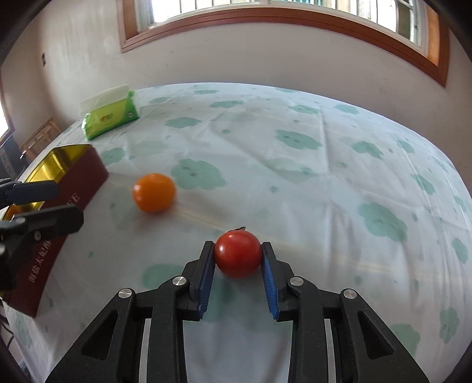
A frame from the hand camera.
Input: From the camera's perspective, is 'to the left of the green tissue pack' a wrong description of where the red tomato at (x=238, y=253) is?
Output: Yes.
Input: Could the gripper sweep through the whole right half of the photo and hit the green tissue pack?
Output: No.
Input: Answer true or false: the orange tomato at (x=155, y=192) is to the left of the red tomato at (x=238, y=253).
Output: True.
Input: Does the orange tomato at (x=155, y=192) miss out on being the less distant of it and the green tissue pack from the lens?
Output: No.
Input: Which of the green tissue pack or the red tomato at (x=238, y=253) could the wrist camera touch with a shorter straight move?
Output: The red tomato.
